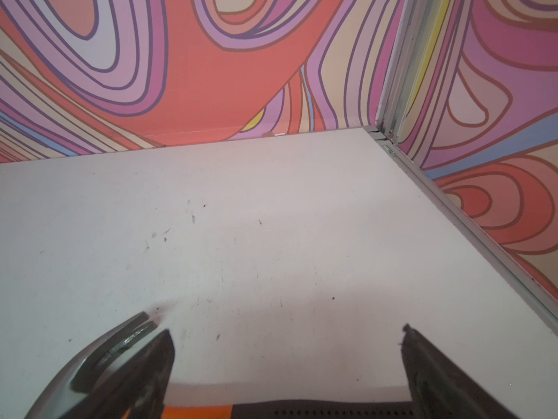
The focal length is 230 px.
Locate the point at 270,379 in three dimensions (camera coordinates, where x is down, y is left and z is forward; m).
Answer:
(0.105, 0.005, 0.155)

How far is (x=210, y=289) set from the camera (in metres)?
0.203

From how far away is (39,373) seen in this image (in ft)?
0.542

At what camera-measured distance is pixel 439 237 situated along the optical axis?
23.1 cm

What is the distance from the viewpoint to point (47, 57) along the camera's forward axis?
1.072ft

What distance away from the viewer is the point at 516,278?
0.227 meters

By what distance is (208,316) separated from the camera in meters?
0.187

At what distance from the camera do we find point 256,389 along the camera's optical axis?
152mm

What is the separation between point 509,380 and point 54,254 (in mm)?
384

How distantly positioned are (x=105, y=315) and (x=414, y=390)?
216mm

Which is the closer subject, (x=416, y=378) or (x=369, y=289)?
(x=416, y=378)

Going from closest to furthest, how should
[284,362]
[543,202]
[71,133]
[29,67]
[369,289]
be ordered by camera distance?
[284,362] < [369,289] < [543,202] < [29,67] < [71,133]

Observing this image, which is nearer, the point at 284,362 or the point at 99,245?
the point at 284,362

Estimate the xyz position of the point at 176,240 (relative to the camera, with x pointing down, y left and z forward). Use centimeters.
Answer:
(2.9, 10.3, 24.4)

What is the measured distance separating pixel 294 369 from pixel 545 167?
288mm

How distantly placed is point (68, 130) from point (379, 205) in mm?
472

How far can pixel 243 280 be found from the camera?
20.7 cm
